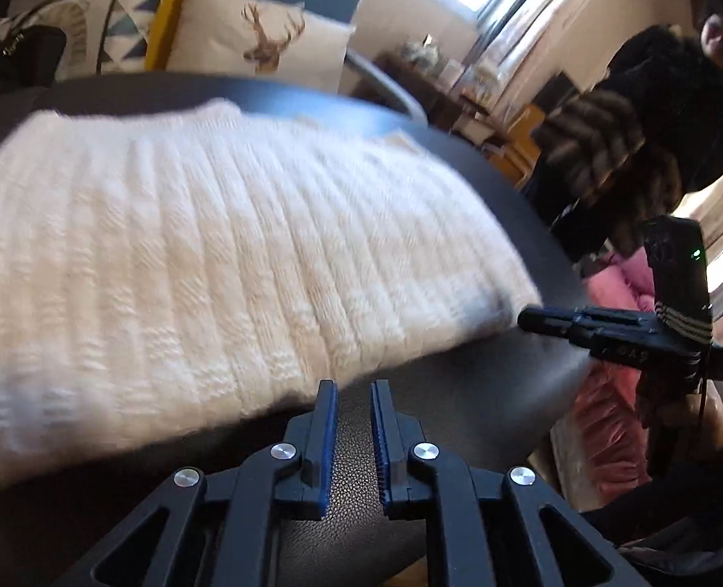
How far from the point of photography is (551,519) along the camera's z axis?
0.164 ft

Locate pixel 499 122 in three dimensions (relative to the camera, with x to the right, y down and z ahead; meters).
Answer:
(0.653, -0.809, 1.236)

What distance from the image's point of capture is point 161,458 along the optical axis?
109mm

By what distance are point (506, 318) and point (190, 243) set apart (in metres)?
0.236

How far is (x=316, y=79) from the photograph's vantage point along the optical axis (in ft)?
2.425

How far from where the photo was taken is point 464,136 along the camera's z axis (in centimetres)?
129.4

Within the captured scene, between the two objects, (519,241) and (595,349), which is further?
(519,241)

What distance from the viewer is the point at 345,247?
17.8 centimetres

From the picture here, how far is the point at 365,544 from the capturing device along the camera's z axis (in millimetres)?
127

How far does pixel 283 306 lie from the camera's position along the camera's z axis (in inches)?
5.75

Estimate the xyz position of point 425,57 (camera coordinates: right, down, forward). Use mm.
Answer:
(287, -1035, 1087)

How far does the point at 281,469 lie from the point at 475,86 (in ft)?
5.315

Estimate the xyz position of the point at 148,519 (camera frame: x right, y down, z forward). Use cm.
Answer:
(-4.5, 4.7, 4.2)

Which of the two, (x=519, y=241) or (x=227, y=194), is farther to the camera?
(x=519, y=241)

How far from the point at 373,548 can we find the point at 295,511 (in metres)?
0.108

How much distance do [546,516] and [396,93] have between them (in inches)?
33.99

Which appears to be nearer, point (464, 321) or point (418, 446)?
point (418, 446)

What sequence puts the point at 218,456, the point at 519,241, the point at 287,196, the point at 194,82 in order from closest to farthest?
the point at 218,456
the point at 287,196
the point at 194,82
the point at 519,241

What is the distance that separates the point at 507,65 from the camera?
1205 mm

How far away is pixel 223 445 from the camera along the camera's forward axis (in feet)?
0.420

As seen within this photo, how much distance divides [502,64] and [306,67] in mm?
1187

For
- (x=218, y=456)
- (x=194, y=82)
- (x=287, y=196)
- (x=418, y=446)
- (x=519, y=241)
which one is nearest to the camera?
(x=418, y=446)

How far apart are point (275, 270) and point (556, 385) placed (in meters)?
0.302
